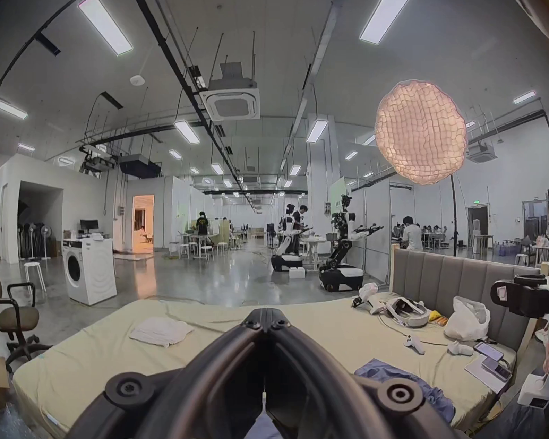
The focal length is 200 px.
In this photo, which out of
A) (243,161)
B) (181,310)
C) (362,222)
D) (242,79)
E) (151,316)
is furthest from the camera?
(243,161)

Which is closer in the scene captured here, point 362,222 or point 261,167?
point 362,222

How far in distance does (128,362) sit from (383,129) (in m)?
2.216

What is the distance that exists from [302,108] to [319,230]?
3.852 meters

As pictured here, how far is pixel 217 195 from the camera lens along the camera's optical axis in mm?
8098

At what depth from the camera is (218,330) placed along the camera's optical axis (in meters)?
0.853

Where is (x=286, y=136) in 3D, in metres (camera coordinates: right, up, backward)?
(0.546, 3.583, -7.973)

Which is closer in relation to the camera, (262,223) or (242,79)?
(242,79)

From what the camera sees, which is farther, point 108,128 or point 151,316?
point 108,128

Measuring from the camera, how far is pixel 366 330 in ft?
2.728

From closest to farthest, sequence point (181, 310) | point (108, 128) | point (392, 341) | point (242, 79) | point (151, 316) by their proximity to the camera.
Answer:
point (392, 341)
point (151, 316)
point (181, 310)
point (242, 79)
point (108, 128)

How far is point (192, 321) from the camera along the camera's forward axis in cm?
92.8

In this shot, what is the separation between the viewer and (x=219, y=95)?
2.874 meters

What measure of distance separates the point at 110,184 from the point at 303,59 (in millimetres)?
7944

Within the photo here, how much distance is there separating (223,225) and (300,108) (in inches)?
199.18

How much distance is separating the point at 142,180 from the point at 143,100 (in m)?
3.229

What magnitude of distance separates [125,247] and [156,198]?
2.438 meters

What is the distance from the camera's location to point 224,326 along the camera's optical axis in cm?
90.1

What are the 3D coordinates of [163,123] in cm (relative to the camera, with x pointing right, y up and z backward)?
(-413.7, 369.5, -611.9)

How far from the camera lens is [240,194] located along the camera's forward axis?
27.361ft

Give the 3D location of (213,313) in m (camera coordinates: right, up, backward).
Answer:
(-0.375, -0.574, -1.077)

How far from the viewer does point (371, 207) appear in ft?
11.280

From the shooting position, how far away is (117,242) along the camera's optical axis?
19.754 ft
